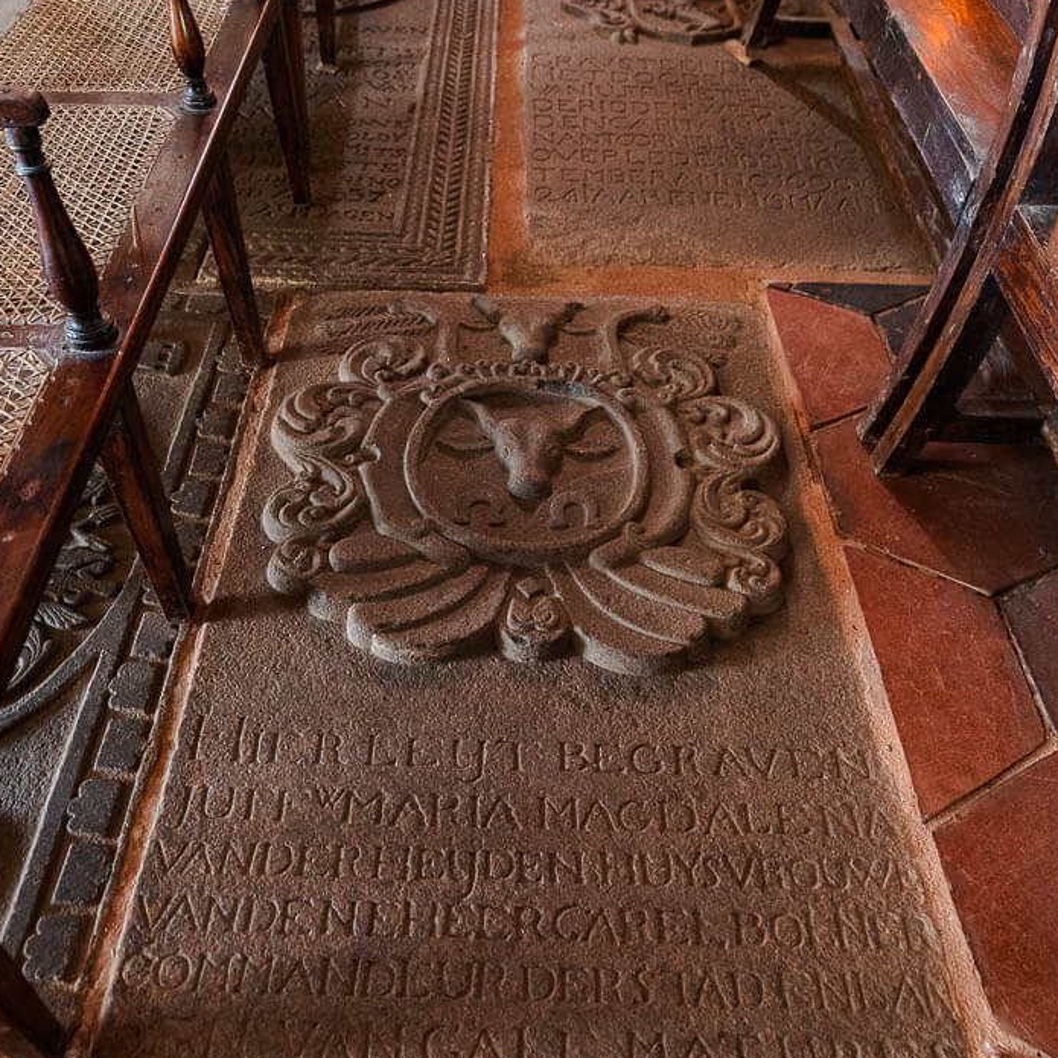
- How far does the camera sit from the engraved tombstone slab near [691, 128]?
- 2.15 m, roughly.
- Based on this photo, what's the distance between the engraved tombstone slab near [691, 128] and the carved wreath ornament near [530, 486]?
- Approximately 1.08 m.
- Depth estimate for the carved wreath ornament near [530, 486], please.
- I'd estimate 1.36 m.
- the surface at [949, 562] or the surface at [582, 822] nearer to camera
- The surface at [582, 822].
- Check whether the distance from the camera to the surface at [387, 1048] is below 2 m. (yes/no)
- yes
- Please compute the straight-line distance between the surface at [582, 822] and the surface at [387, 1048].
- About 0.27 m apart.
